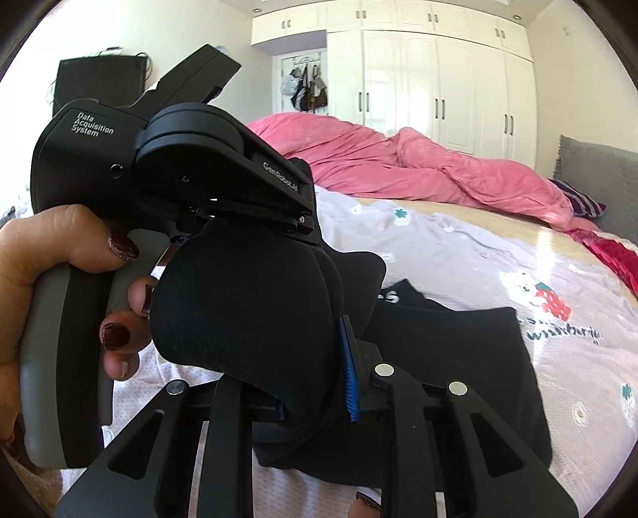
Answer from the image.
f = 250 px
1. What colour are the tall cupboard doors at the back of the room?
The cupboard doors are white or cream.
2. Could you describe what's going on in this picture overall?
A hand with dark, glittery nail polish holds a black and grey gripper device in a bedroom, with dark fabric at its jaws. Below is a bed with a pale patterned sheet and rumpled bedding pushed toward the far side. Tall built-in cupboards line the back of the room, and some bags hang in an alcove beside them.
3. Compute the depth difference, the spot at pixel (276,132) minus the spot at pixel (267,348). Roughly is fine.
776 millimeters.
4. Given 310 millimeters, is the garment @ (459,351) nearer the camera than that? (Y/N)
Y.
